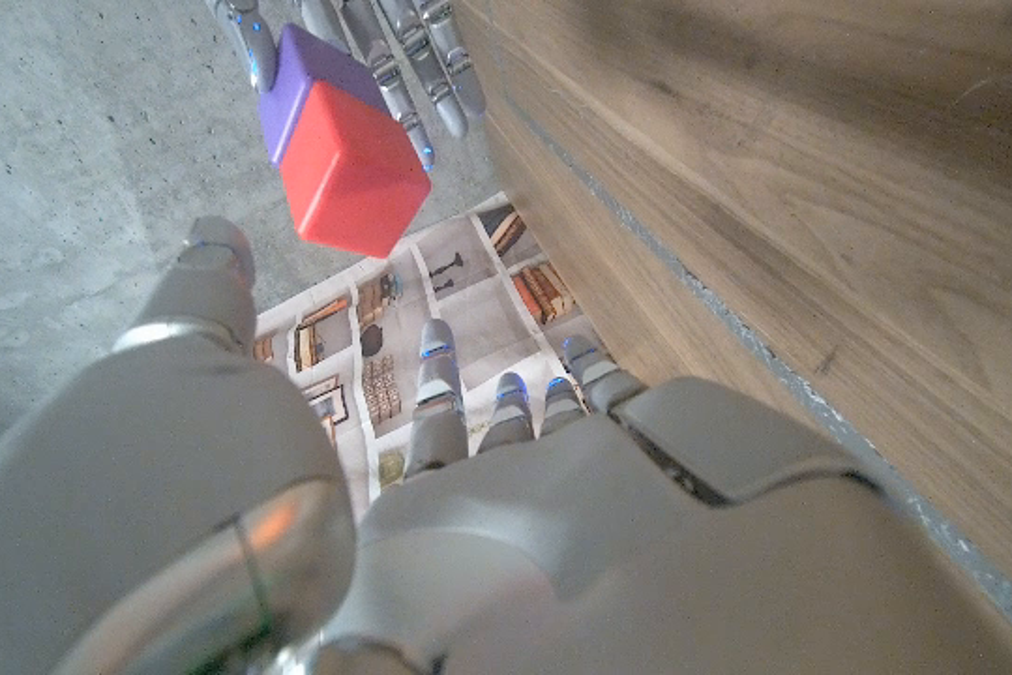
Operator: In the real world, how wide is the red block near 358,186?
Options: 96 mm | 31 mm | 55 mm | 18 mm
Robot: 55 mm
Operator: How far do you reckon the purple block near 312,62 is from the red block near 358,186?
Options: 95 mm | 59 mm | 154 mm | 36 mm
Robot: 59 mm
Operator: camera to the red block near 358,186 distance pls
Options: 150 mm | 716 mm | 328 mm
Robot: 150 mm
